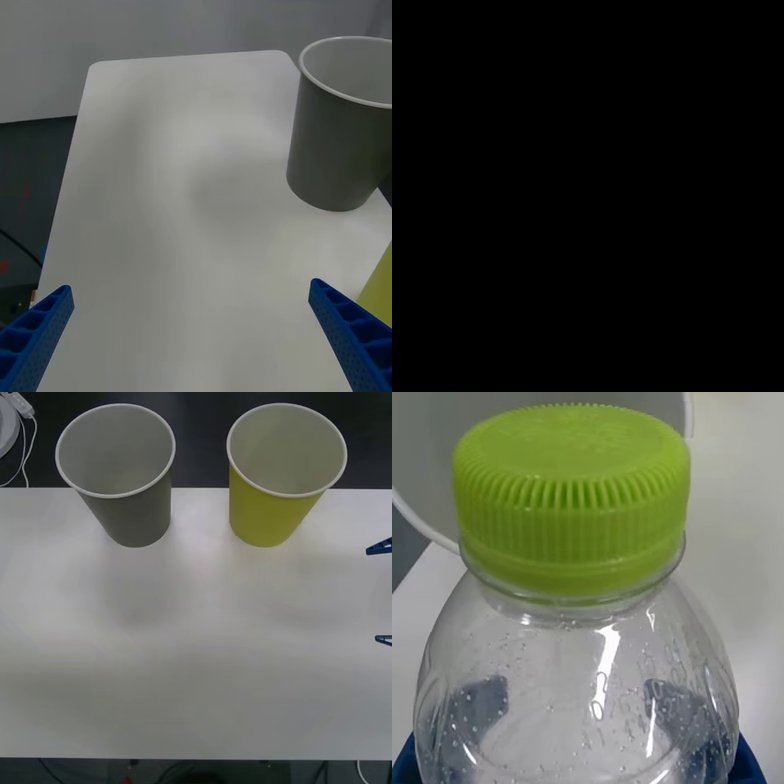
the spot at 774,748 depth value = 0.483m
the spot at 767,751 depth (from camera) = 0.482m
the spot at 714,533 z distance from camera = 0.512m
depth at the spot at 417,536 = 0.493m
